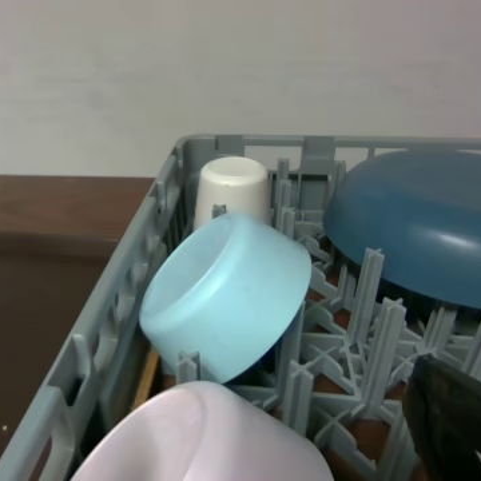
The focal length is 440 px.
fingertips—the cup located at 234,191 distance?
26 cm
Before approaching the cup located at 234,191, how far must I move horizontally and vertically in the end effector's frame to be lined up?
4 cm right; 4 cm down
